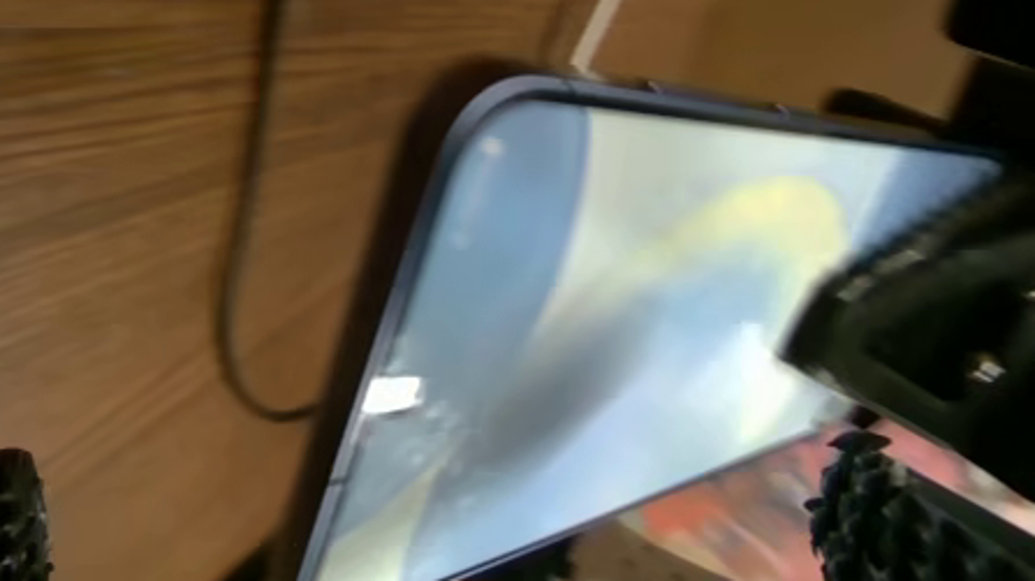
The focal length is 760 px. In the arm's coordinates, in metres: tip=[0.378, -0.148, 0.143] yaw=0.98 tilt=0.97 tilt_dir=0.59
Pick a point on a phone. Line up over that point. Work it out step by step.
Phone: pixel (563, 380)
Spot straight below the gripper: (402, 490)
Error right in the picture ≈ 0.023 m
Error up in the picture ≈ 0.006 m
Picture right, in the arm's axes = (cos(yaw), sin(yaw)) = (cos(0.98), sin(0.98)) = (0.557, 0.830)
Picture up, in the arm's axes = (-sin(yaw), cos(yaw)) = (-0.830, 0.557)
Move = error right * picture right + error up * picture up = 0.023 * (0.557, 0.830) + 0.006 * (-0.830, 0.557) = (0.008, 0.022) m
Target = tip + move = (0.378, -0.148) + (0.008, 0.022) = (0.386, -0.126) m
Distance to move = sqrt(0.008^2 + 0.022^2) = 0.023 m
Lined up to begin with (within 0.02 m)? 0.023 >= 0.02, so no
